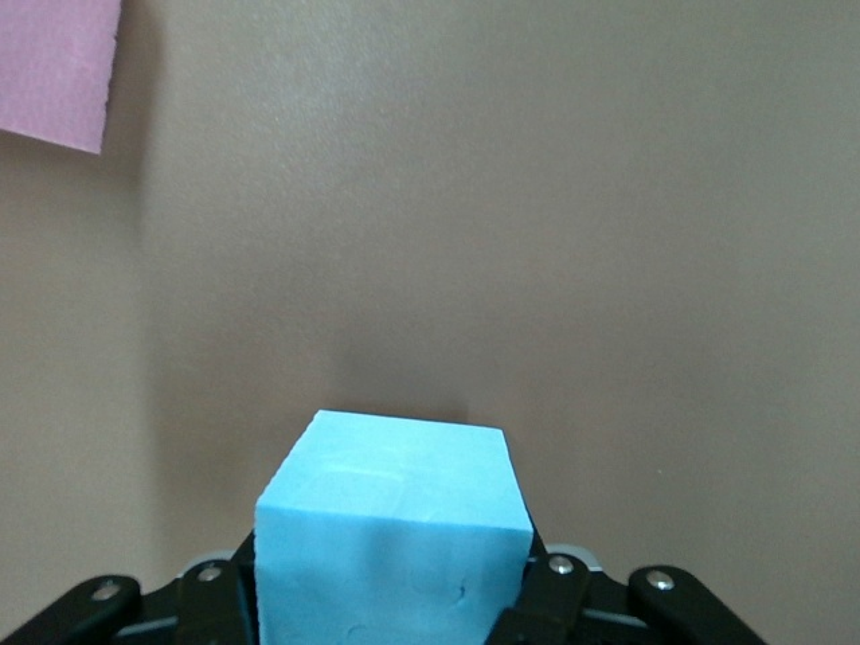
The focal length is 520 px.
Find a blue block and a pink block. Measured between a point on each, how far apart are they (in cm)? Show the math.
Blue block: at (393, 527), depth ≈ 11.0 cm
Pink block: at (58, 43), depth ≈ 13.8 cm
Offset across the image ≈ 14.9 cm
Depth offset = 13.8 - 11.0 = 2.8 cm
Distance = √(offset across the image² + depth offset²) = √(14.9² + 2.8²) = 15.2 cm
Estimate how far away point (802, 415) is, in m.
0.18
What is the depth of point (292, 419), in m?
0.18
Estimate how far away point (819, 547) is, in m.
0.19
